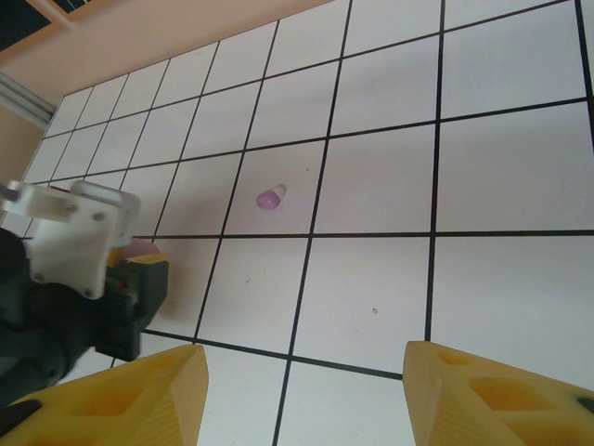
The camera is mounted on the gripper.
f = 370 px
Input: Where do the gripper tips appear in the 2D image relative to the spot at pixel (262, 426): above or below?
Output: Above
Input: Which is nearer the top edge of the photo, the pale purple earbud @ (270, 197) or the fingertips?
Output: The pale purple earbud @ (270, 197)
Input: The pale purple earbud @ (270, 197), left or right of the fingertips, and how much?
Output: Left by 2.7 centimetres
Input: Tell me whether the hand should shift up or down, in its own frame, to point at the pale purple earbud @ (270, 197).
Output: Down
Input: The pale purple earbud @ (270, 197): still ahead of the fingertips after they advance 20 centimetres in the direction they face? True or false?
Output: True
